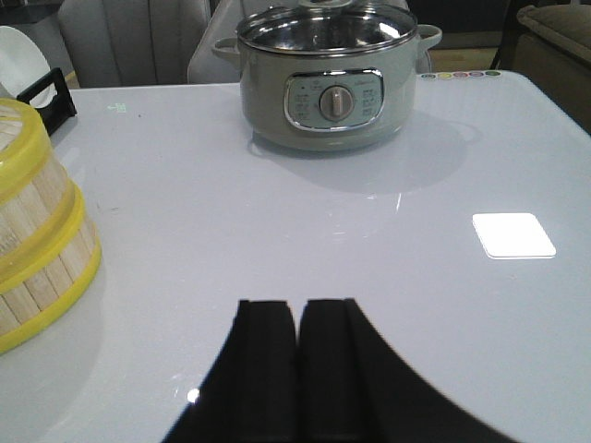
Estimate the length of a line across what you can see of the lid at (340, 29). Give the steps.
Real size: about 23.0 cm
Endpoints: (238, 35), (416, 25)
Size in the image = sqrt((416 - 238)^2 + (35 - 25)^2) = 178 px
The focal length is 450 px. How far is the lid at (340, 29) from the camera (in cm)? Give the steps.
Distance from the camera = focal length * real size / size in the image = 450 * 23.0 / 178 = 58.1 cm
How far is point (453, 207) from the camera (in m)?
0.498
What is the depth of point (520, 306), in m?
0.383
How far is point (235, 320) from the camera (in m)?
0.106
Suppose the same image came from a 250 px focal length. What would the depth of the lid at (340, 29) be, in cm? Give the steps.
Distance from the camera = focal length * real size / size in the image = 250 * 23.0 / 178 = 32.3 cm
